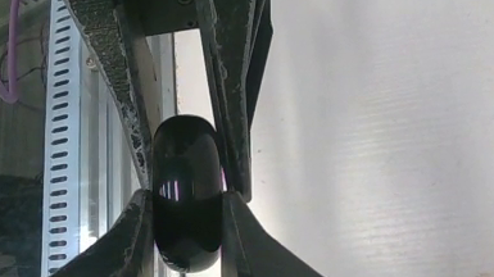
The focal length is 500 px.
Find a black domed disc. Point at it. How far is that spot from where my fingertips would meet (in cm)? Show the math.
Where the fingertips would meet: pixel (190, 200), depth ≈ 14.9 cm
Black domed disc: pixel (186, 155), depth ≈ 13.8 cm
Ahead = object depth - fingertip depth = 13.8 - 14.9 = -1.1 cm
Right of the fingertips ≈ -0.1 cm
Down from the fingertips ≈ -1.3 cm
Straight-line distance = √(ahead² + right² + down²) = √((-1.1)² + (-0.1)² + (-1.3)²) = 1.7 cm
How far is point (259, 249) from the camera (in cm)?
9.6
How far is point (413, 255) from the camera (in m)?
0.304
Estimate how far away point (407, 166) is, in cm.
31.7
